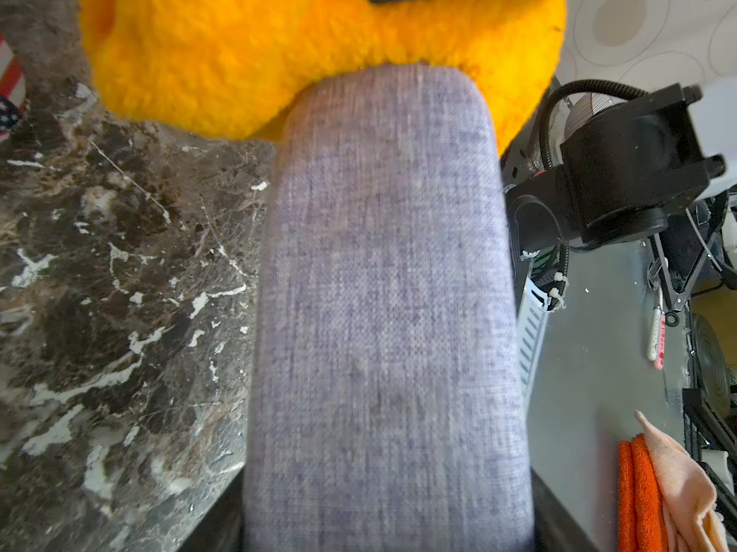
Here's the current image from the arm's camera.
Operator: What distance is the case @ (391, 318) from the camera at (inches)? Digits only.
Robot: 2.8
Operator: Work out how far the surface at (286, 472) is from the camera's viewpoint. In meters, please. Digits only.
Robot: 0.069
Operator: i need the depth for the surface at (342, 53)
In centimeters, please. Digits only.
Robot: 8.0
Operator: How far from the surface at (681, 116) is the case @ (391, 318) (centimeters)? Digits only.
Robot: 25.8
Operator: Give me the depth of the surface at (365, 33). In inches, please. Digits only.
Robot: 3.1
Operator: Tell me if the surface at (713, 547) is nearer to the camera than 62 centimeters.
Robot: Yes.
